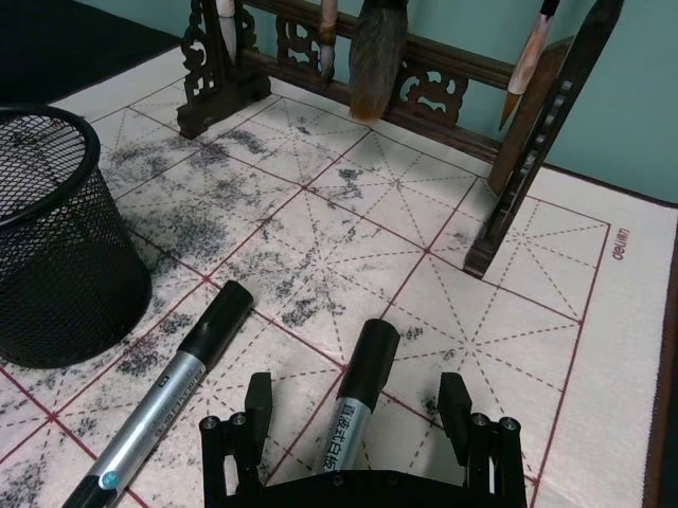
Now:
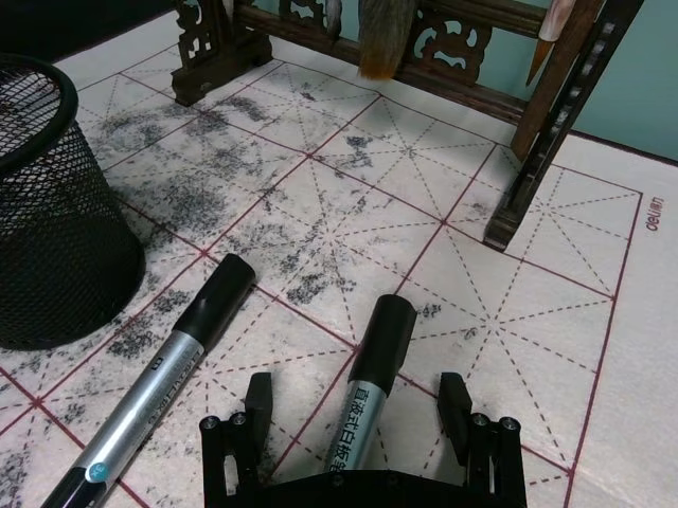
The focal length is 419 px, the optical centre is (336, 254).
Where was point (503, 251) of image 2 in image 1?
[481, 278]
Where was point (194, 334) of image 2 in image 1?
[197, 355]
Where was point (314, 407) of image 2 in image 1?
[305, 422]
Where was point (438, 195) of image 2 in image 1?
[422, 225]
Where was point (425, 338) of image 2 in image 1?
[407, 358]
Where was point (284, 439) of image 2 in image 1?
[278, 451]
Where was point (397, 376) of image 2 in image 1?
[381, 393]
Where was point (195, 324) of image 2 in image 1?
[198, 345]
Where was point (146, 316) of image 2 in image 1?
[152, 338]
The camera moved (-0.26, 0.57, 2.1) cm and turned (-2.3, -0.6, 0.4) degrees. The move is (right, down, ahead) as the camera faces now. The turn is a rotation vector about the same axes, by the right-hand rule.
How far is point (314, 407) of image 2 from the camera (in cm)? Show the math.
Match in image 1: (305, 422)
Lens distortion: small
Corrected for the turn = (305, 422) rotated by (2.3, 0.6, -0.4) degrees = (311, 403)
Disparity in y = 403 - 407 = -4 px, too small to triangulate
Depth by eye ≈ 17.9 cm
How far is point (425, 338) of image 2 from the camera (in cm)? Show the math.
Match in image 1: (407, 358)
Lens distortion: small
Corrected for the turn = (407, 358) rotated by (2.3, 0.6, -0.4) degrees = (412, 340)
Disparity in x = 412 - 425 = -13 px
Pixels from centre = 412 - 336 = 76 px
Depth = (focal length * move right - pixels from centre * move ahead) / disparity = (419 * (-0.26) - 76 * 2.1) / (-13) = (-108.94 - 159.6) / (-13) = -268.54 / (-13) = 20.7 cm
